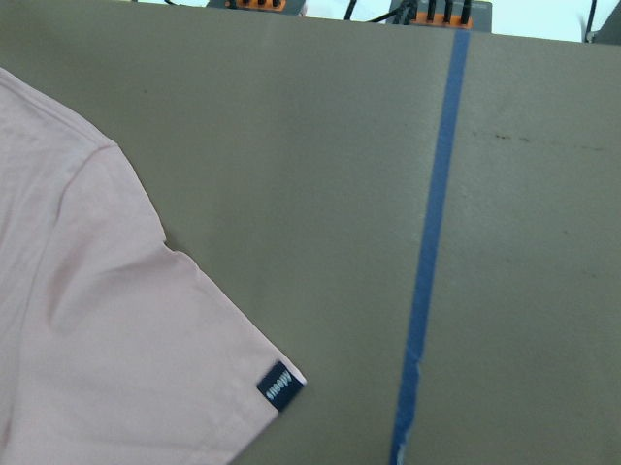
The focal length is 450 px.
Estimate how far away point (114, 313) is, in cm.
27.4
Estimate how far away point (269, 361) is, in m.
0.25
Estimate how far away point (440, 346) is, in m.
0.25
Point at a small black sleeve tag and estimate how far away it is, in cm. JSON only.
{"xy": [278, 387], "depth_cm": 25.0}
